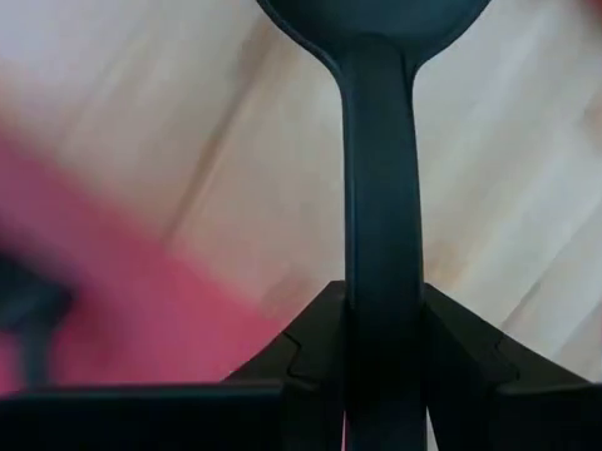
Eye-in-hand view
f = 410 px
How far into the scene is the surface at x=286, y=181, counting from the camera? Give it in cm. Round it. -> Roughly 20 cm
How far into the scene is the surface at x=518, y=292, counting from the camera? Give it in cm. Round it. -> Roughly 22 cm
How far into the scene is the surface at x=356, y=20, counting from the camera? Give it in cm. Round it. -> Roughly 10 cm
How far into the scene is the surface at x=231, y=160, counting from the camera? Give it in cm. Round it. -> Roughly 19 cm
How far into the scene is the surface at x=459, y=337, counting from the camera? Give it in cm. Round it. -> Roughly 7 cm
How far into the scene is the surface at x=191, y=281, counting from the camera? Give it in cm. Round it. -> Roughly 21 cm
